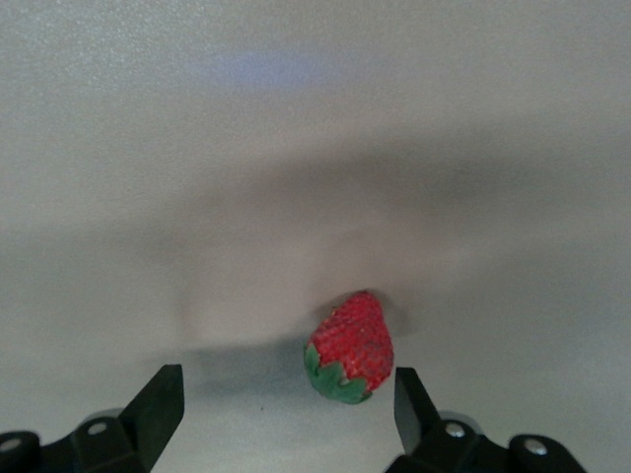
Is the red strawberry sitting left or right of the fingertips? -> Right
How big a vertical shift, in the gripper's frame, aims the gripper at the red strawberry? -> Up 2.2 cm
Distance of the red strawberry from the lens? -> 13.1 cm
